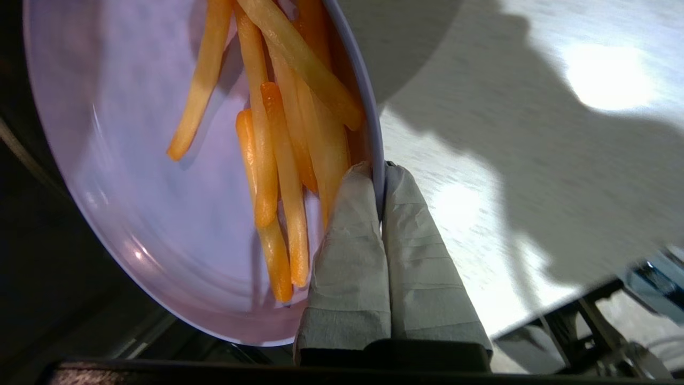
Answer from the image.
(1) Straight-line distance, point column 144, row 136 to the fries @ column 283, row 161? Tell me briefly.
Solution: It comes to 4.2 inches.
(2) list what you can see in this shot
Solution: A pale purplish dish with fries, two tape-wrapped gripper fingers, a light surface with shadows, and some blurry hardware in the corner.
(3) Estimate the camera's range to the fries @ column 283, row 161. Tell me briefly.
Solution: The camera is 5.8 inches from the fries @ column 283, row 161.
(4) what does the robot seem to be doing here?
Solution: moving or tipping a dish of food
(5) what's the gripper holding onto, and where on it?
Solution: the dish, by its rim
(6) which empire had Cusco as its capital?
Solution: the Inca Empire
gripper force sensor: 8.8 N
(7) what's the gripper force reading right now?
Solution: 8.8 N
